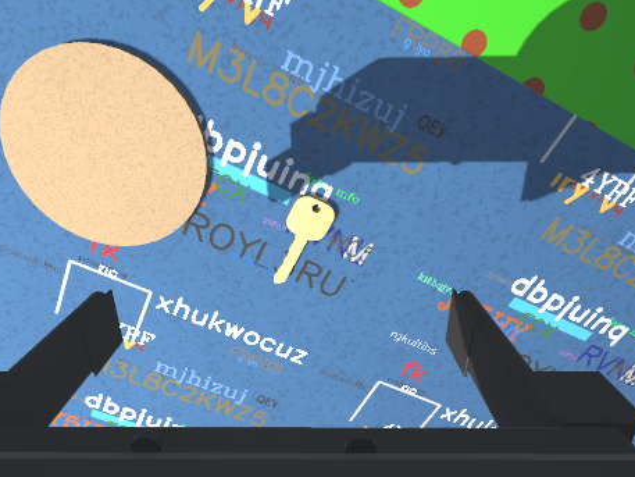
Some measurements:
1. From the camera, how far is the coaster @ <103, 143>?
5.8 inches.
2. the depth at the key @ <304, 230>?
6.5 inches.
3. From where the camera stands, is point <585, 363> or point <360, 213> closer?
Point <360, 213>.
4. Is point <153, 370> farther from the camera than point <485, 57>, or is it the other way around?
Point <153, 370>.
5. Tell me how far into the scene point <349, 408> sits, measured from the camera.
8.6 inches.
